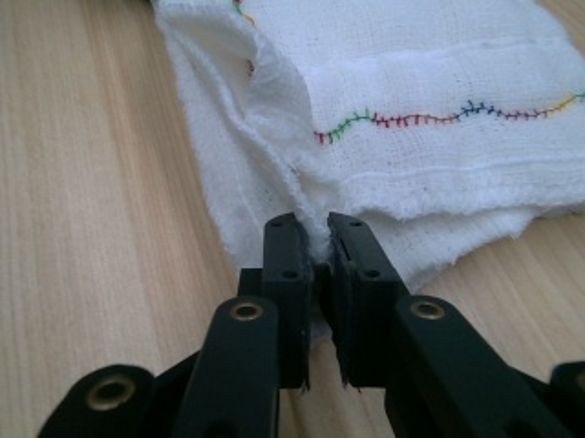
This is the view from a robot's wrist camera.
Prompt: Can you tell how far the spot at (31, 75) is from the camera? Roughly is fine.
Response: approx. 14cm

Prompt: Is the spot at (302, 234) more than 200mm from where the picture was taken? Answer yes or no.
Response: no

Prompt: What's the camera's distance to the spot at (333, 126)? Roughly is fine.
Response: approx. 11cm

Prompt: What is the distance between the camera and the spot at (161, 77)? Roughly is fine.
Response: approx. 14cm

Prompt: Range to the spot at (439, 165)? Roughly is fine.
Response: approx. 10cm

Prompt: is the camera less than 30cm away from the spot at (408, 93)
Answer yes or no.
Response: yes

